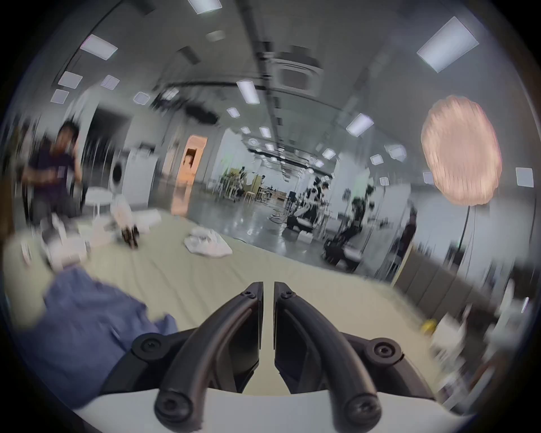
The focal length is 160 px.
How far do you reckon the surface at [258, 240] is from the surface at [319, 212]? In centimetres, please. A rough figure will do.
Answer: The Euclidean distance from the surface at [258, 240] to the surface at [319, 212] measures 210 centimetres.
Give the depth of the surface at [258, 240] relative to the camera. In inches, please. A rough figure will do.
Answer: In camera coordinates, the surface at [258, 240] has a depth of 109 inches.
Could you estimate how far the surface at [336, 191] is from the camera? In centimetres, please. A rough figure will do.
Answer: The surface at [336, 191] has a depth from the camera of 561 centimetres.
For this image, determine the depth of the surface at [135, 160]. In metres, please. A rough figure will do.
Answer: The surface at [135, 160] lies at roughly 1.60 metres from the camera.
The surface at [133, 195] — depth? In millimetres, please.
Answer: From the lens, the surface at [133, 195] is about 1770 millimetres away.
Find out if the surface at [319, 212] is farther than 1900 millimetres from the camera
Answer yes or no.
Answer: yes
